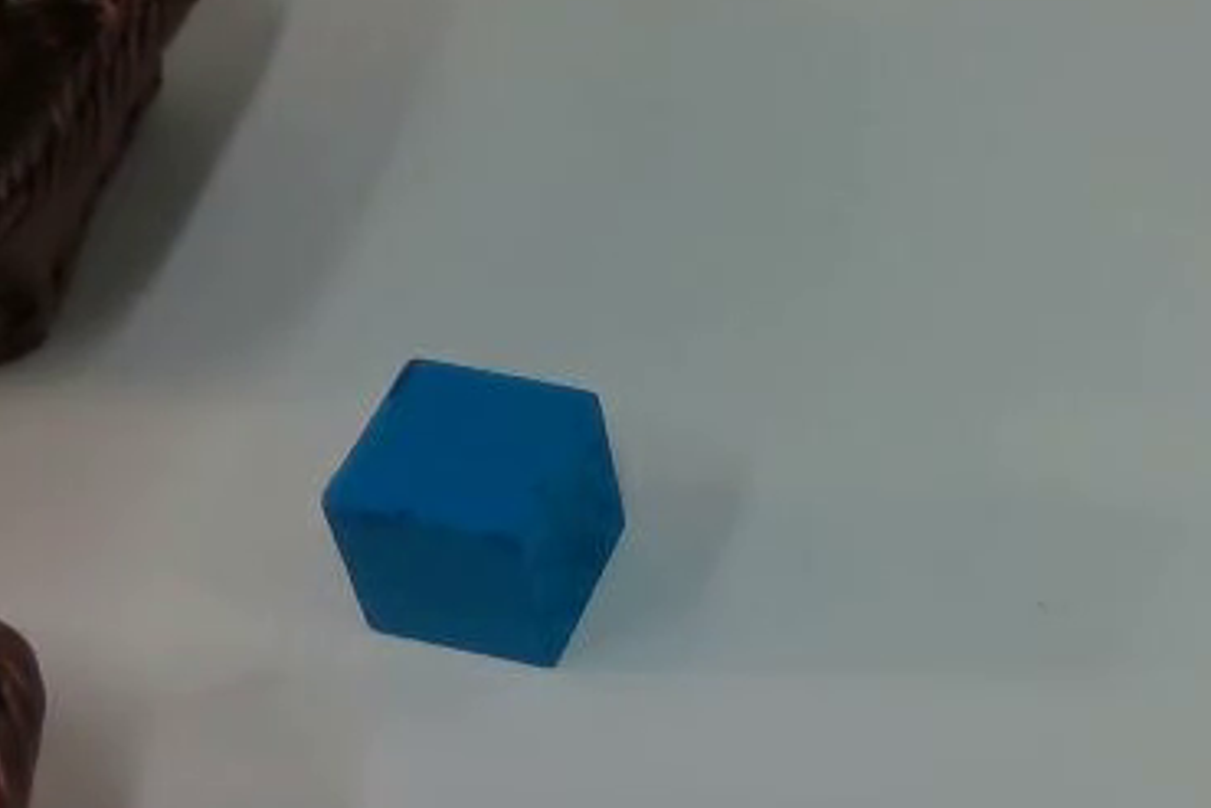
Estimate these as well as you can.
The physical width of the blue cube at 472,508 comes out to 7.2 cm.
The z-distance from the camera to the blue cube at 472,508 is 44.9 cm.
